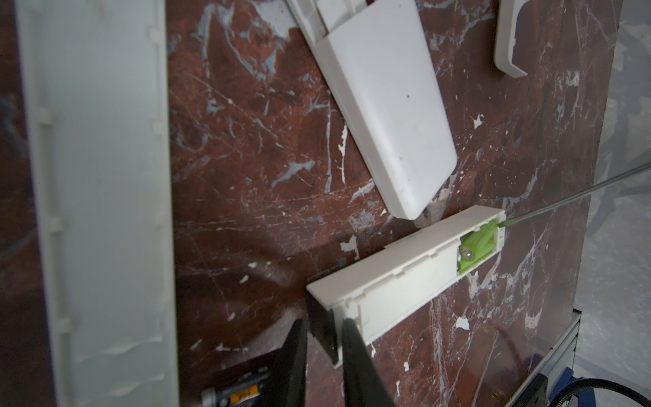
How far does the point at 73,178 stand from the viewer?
0.063 metres

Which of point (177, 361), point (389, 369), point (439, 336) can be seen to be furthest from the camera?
point (439, 336)

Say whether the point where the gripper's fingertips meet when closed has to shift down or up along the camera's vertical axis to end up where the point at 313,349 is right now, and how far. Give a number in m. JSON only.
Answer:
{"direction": "down", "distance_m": 0.019}

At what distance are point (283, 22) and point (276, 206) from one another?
0.223ft

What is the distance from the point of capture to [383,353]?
0.480 feet

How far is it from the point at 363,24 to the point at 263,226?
0.084 metres

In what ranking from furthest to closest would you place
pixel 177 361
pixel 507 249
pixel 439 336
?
pixel 507 249 > pixel 439 336 > pixel 177 361

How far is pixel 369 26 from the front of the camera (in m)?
0.090

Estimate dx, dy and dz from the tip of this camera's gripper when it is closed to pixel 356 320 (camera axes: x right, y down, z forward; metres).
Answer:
(0.014, -0.005, 0.001)

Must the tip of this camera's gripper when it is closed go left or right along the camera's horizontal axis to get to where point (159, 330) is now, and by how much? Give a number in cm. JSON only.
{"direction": "left", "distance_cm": 5.5}

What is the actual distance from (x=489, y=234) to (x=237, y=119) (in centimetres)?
15.7

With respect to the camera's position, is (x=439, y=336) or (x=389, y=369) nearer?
(x=389, y=369)

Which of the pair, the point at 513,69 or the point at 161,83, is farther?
the point at 513,69

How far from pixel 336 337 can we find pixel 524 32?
271 millimetres

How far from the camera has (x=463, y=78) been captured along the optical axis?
0.157m

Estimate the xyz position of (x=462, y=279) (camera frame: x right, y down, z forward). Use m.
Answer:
(0.115, 0.060, 0.190)

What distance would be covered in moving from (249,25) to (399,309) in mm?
127

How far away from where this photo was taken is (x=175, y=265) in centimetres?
8.0

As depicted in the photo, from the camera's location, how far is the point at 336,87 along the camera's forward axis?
0.098 m

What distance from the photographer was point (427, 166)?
0.119 meters

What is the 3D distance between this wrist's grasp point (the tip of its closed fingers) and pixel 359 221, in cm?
5.4

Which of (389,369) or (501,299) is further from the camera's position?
(501,299)

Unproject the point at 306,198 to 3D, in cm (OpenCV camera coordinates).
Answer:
(-0.8, -0.2, 10.4)

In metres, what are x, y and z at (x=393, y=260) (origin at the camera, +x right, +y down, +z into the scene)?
(0.035, 0.027, 0.114)

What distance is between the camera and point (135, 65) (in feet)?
0.219

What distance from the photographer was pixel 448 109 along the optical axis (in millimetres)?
152

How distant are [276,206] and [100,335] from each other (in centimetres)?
6.7
